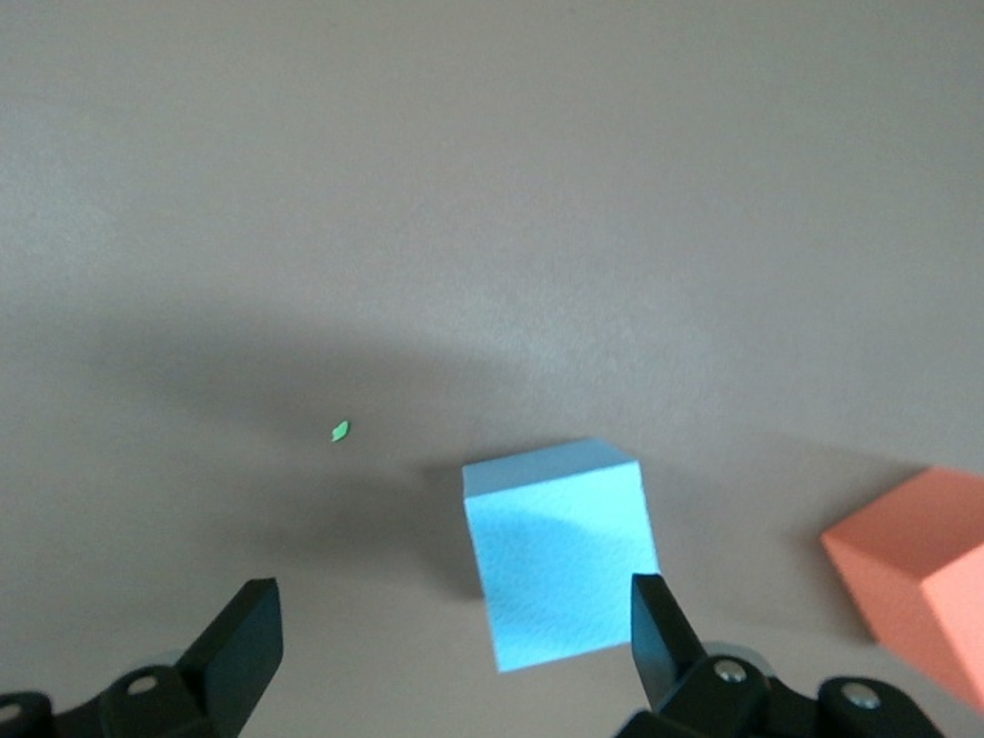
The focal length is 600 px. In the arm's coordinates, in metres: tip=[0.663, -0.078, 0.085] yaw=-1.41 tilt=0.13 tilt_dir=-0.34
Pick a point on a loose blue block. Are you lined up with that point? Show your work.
Loose blue block: pixel (561, 551)
Spot straight below the gripper: (455, 512)
Offset right in the picture ≈ 0.035 m
Offset up in the picture ≈ -0.001 m
Picture right, in the arm's axes = (cos(yaw), sin(yaw)) = (cos(-1.41), sin(-1.41)) = (0.160, -0.987)
Picture up, in the arm's axes = (-sin(yaw), cos(yaw)) = (0.987, 0.160)
Move = offset right · picture right + offset up · picture up = 0.035 · (0.160, -0.987) + (-0.001) · (0.987, 0.160) = (0.005, -0.035) m
New position = tip + move = (0.663, -0.078) + (0.005, -0.035) = (0.668, -0.113) m
Length of the move = √(0.005² + (-0.035)²) = 0.035 m
Lined up (within 0.02 m)? 0.035 ≥ 0.02, so no
